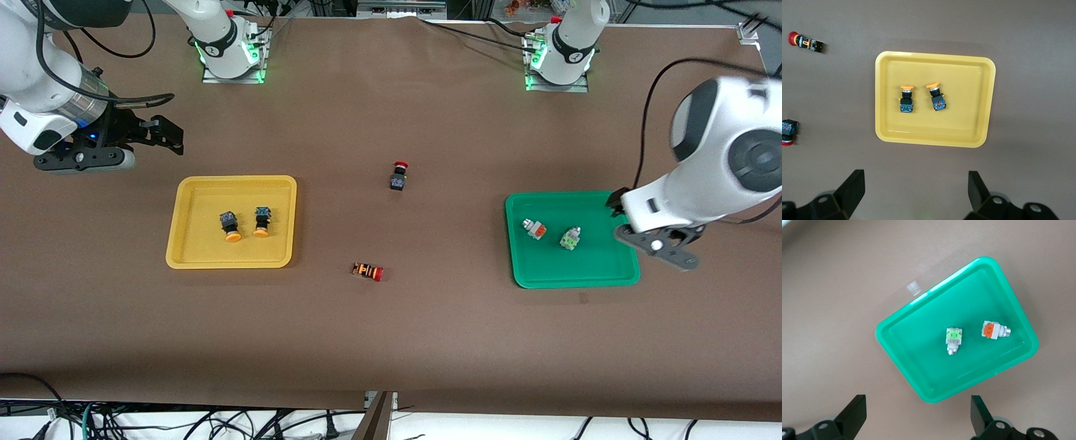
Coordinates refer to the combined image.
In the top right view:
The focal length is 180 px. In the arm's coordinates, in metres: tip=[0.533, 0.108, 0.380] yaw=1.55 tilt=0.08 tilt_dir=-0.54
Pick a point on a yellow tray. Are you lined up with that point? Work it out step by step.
Yellow tray: pixel (934, 139)
Where the gripper would land: (930, 107)
Gap right in the picture ≈ 0.012 m
Gap up in the picture ≈ -0.097 m
Picture right, in the arm's axes = (cos(yaw), sin(yaw)) = (cos(1.55), sin(1.55)) = (0.021, 1.000)
Picture up, in the arm's axes = (-sin(yaw), cos(yaw)) = (-1.000, 0.021)
Move = gap right × picture right + gap up × picture up = 0.012 × (0.021, 1.000) + (-0.097) × (-1.000, 0.021) = (0.097, 0.010) m
New position = tip + move = (0.533, 0.108) + (0.097, 0.010) = (0.630, 0.118) m
Distance to move = √(0.097² + 0.010²) = 0.098 m
Lined up (within 0.02 m)? 0.098 ≥ 0.02, so no
